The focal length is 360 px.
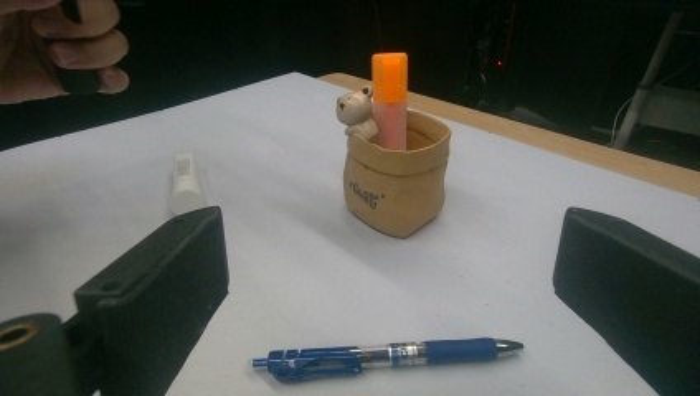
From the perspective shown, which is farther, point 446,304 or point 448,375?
point 446,304

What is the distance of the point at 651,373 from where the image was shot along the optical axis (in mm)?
68

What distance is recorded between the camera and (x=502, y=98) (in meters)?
2.005

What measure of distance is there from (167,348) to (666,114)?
1803 millimetres

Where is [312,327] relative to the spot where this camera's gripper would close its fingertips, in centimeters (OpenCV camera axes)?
(-3.2, 7.3, 10.6)

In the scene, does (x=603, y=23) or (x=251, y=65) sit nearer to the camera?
(x=251, y=65)

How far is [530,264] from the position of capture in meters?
0.255

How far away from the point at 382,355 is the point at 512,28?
2.050 m

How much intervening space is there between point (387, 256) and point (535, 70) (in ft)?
6.222

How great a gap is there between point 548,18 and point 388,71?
5.874 ft

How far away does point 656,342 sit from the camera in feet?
0.218

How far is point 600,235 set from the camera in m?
0.076

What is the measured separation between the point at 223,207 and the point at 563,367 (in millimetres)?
279

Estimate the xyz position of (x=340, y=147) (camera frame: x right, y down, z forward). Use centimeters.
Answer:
(-1.1, -5.8, 41.6)

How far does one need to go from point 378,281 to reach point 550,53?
1.854 meters

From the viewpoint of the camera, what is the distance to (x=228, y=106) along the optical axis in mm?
539

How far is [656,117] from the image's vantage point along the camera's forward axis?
1364mm

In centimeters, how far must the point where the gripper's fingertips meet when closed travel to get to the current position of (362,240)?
17.3

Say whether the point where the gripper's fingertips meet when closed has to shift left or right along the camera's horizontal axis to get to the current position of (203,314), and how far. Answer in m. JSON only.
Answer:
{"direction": "left", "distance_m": 0.041}

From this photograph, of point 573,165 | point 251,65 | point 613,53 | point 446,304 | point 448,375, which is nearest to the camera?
point 448,375

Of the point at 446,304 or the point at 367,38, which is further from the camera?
the point at 367,38

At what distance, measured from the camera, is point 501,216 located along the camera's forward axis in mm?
300

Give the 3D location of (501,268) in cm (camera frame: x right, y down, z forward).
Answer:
(10.6, 5.0, 25.3)

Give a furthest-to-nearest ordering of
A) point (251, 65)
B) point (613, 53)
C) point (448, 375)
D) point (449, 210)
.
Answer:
point (613, 53), point (251, 65), point (449, 210), point (448, 375)

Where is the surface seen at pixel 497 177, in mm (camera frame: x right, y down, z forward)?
(145, -20, 352)

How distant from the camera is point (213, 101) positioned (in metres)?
0.559

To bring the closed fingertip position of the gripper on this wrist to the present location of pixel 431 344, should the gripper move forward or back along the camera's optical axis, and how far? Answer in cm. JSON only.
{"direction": "forward", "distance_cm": 8.4}
